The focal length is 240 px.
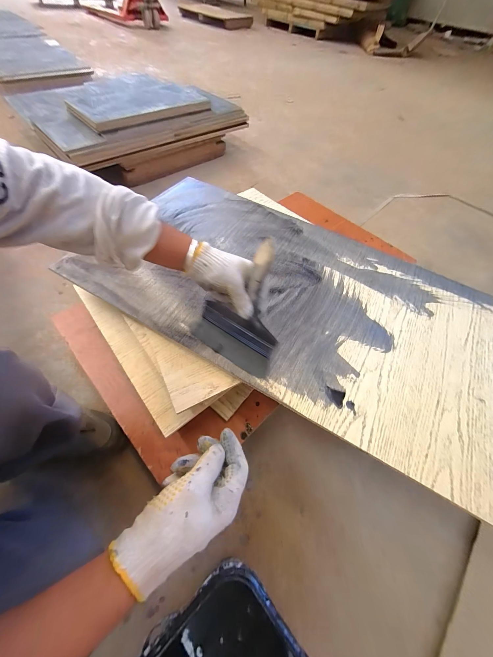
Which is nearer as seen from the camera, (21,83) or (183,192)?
(183,192)

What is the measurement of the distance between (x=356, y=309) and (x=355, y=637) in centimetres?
59.3

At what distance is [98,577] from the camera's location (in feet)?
0.734

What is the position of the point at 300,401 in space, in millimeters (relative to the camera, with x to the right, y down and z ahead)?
(95, 127, 421)

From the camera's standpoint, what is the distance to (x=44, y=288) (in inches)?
31.52

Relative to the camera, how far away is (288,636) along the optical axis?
1.028 ft

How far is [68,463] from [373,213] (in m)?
1.439

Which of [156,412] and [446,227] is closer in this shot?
[156,412]

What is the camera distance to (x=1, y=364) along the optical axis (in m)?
0.254

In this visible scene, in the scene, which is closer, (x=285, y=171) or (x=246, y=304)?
(x=246, y=304)

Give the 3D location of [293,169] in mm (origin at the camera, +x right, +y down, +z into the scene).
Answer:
(252, -844, 1275)

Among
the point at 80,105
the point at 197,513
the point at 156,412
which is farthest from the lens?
the point at 80,105

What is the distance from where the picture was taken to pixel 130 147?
1.019 m

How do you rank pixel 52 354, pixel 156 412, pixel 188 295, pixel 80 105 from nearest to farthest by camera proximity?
1. pixel 156 412
2. pixel 188 295
3. pixel 52 354
4. pixel 80 105

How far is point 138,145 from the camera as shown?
1020 mm

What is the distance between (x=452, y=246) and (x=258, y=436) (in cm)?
116.5

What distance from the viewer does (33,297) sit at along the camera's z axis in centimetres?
79.3

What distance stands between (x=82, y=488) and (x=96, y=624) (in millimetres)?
395

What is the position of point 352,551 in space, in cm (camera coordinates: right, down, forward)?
(21.5, 45.2, 49.0)

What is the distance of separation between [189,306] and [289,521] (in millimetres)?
508

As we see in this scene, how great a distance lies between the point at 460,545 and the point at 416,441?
12.18 inches

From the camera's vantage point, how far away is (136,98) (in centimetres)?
113.6

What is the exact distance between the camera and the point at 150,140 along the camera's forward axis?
1056 mm
